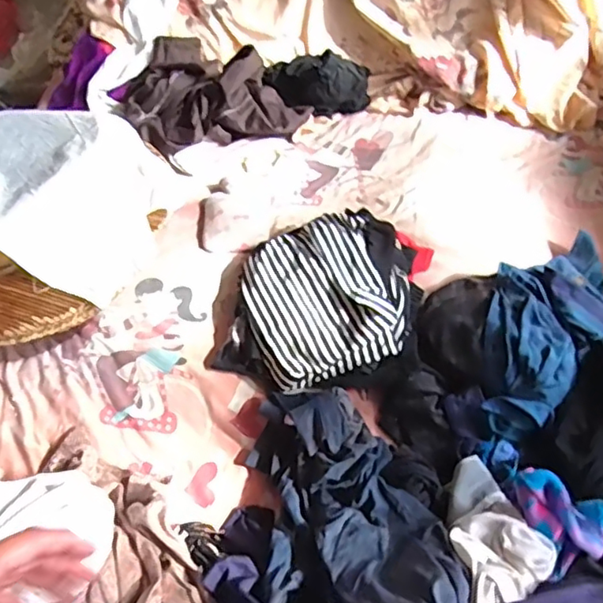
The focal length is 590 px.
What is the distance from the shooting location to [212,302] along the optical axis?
1.111 meters

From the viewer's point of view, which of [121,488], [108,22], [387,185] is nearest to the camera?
[121,488]

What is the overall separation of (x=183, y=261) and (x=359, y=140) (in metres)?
0.511

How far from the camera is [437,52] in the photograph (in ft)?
4.653

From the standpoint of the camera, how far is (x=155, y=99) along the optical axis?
4.562ft

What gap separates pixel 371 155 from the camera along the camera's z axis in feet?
4.402

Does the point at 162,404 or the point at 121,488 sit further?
the point at 162,404

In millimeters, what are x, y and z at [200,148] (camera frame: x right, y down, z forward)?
(-232, -352, 1369)

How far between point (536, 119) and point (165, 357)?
971mm

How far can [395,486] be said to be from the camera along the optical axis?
2.543 feet

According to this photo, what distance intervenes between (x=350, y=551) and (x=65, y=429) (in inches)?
20.35

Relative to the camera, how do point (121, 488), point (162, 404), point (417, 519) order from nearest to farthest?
point (417, 519) < point (121, 488) < point (162, 404)

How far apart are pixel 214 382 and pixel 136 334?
182 millimetres

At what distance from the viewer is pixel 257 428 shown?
3.070 ft

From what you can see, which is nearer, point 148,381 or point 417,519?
point 417,519

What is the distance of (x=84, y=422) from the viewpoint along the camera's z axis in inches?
38.21

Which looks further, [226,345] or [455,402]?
[226,345]

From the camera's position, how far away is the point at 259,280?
1.062 m

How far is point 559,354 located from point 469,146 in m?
0.622

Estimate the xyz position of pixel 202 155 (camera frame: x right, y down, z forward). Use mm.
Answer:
(-228, -335, 1365)

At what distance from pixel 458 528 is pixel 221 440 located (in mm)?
389

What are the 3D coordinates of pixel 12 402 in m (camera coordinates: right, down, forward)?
(-0.489, 0.170, 1.004)

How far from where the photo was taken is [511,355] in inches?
34.20
